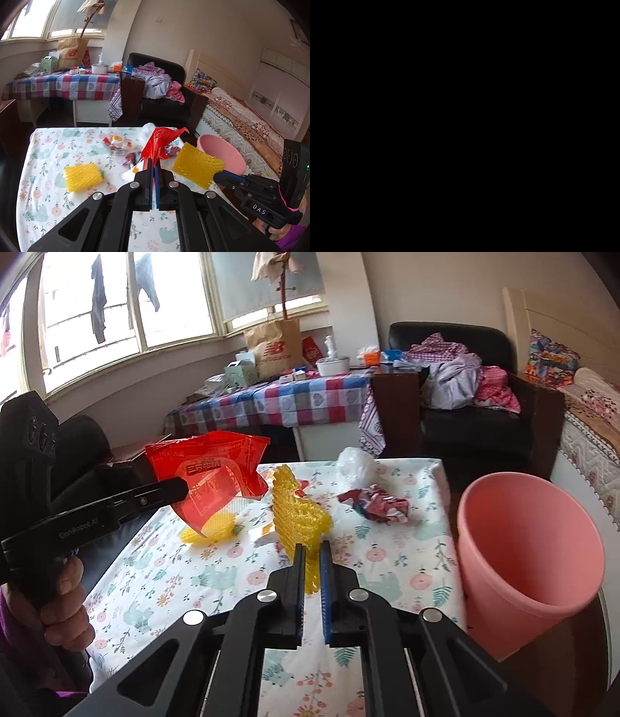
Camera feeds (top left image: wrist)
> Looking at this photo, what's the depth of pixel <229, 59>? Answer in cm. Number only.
166.1
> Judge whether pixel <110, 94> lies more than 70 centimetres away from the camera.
Yes
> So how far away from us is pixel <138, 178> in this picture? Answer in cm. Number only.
9.2
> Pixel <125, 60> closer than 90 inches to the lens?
Yes
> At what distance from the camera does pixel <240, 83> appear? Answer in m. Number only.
2.051
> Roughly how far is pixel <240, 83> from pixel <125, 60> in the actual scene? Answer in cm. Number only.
246.9
